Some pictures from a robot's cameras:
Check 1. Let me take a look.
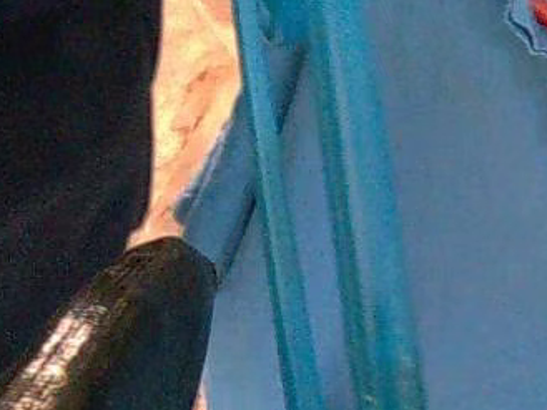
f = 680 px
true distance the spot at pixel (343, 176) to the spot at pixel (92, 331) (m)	0.031
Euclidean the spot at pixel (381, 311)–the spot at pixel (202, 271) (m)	0.043
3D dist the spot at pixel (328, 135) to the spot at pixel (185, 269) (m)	0.031
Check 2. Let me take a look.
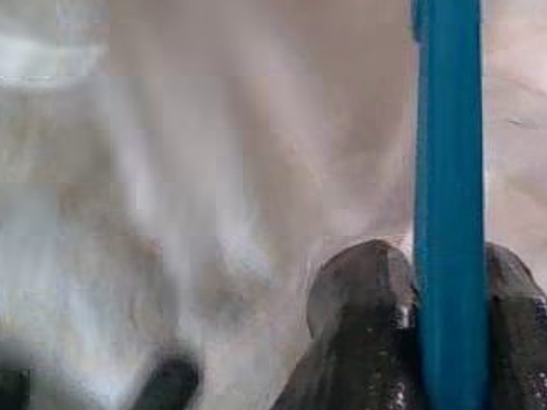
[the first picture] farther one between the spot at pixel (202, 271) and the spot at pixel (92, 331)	spot at pixel (202, 271)
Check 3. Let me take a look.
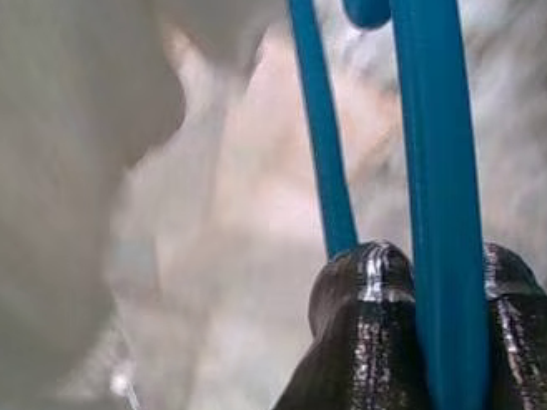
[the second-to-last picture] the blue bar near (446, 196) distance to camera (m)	0.069
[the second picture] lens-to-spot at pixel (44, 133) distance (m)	0.962
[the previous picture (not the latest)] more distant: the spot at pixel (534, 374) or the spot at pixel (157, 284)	spot at pixel (157, 284)
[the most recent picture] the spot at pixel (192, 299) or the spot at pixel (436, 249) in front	spot at pixel (436, 249)
